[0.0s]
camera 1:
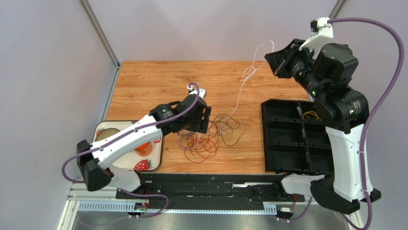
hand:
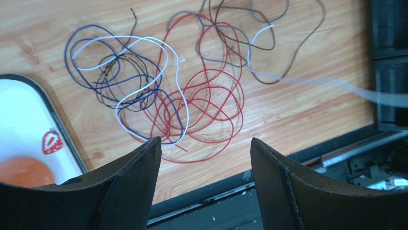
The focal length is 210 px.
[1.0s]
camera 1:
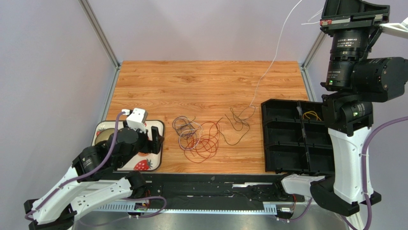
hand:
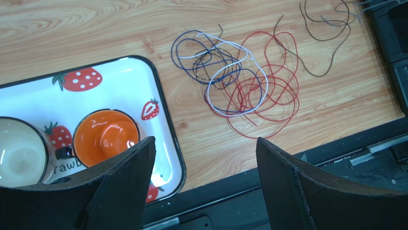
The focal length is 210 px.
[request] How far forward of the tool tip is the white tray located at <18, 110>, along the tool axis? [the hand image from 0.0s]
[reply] about 11.1 centimetres
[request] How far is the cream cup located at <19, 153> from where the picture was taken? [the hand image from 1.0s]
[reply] about 33.3 centimetres
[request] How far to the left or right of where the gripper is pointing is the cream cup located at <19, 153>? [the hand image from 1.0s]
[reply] left 30.6 centimetres
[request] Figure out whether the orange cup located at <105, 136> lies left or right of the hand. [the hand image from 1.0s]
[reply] left
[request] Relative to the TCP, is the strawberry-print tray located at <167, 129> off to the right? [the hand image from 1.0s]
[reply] no
